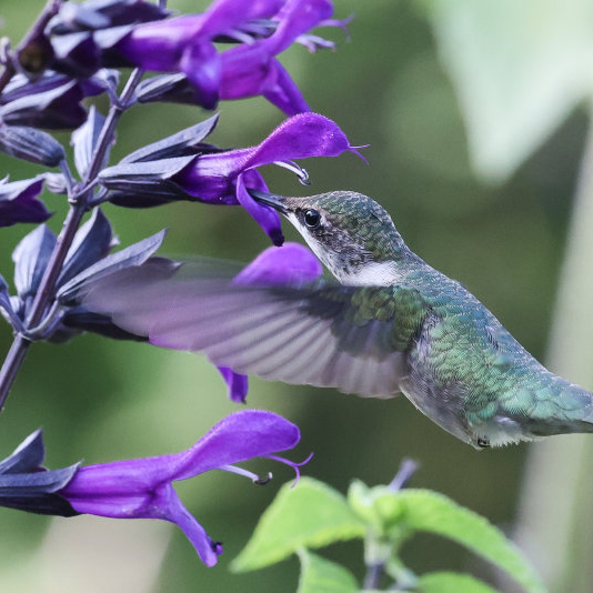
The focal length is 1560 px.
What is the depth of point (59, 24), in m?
0.227
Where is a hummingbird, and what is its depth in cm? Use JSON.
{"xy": [363, 328], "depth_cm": 29.6}
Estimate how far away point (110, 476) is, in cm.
26.2
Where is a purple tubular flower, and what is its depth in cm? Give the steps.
Position in the image: (163, 470)
Opposite edges: (79, 512), (299, 430)
Span in pixels = √((299 − 79)² + (512 − 430)²) = 235 px
Physical span ≈ 3.9 cm
Distance = focal length × physical span / span in pixels = 1560 × 3.9 / 235 = 25.9 cm
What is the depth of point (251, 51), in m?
0.249
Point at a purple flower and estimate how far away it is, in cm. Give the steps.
Position in the image: (223, 170)
Opposite edges: (108, 194), (354, 148)
Span in pixels = √((354 − 108)² + (194 − 148)²) = 250 px
Physical span ≈ 4.1 cm
Distance = focal length × physical span / span in pixels = 1560 × 4.1 / 250 = 25.6 cm
